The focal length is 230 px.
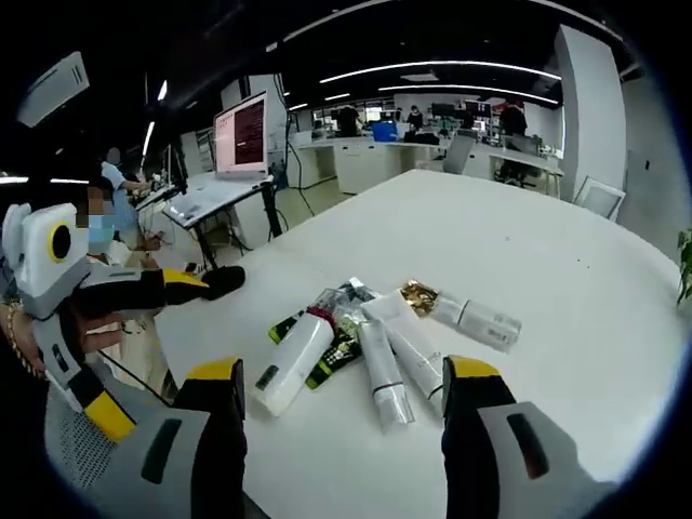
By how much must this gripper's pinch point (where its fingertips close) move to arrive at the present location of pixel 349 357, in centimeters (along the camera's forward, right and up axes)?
(12.2, -0.3, -5.8)

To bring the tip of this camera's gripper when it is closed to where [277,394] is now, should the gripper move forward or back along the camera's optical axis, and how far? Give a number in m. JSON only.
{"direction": "forward", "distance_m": 0.059}

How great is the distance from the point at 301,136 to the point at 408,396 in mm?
3882

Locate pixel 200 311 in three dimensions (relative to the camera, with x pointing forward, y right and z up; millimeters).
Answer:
(343, -254, -92)

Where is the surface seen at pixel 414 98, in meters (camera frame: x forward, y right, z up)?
(4.589, 1.846, 4.152)

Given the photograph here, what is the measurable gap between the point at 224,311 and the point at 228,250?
1.992 meters

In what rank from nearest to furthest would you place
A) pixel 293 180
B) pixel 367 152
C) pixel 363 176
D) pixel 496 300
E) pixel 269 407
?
1. pixel 269 407
2. pixel 496 300
3. pixel 367 152
4. pixel 363 176
5. pixel 293 180

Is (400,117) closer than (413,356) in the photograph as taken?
No

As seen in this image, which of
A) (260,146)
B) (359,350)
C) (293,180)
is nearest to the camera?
(359,350)

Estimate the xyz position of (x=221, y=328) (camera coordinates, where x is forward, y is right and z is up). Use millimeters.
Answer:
(310, -190, -106)

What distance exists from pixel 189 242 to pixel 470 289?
1.786m

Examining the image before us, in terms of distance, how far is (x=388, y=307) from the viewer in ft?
0.948

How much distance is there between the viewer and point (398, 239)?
0.472 meters

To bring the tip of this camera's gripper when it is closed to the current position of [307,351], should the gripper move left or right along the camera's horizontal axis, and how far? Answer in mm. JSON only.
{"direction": "left", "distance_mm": 48}

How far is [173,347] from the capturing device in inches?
10.76

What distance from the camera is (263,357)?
262 mm

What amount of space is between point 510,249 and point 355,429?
44.5 cm

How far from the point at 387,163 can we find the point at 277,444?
2728 millimetres

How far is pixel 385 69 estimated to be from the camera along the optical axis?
3.916 meters

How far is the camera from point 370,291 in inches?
13.62

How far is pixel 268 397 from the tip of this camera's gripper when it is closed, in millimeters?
123

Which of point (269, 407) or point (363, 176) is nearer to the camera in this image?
point (269, 407)

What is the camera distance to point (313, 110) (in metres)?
4.765

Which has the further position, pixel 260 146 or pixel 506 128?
pixel 506 128

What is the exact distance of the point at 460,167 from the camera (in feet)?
5.464

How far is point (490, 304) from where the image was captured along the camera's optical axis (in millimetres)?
282

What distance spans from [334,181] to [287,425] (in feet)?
13.034
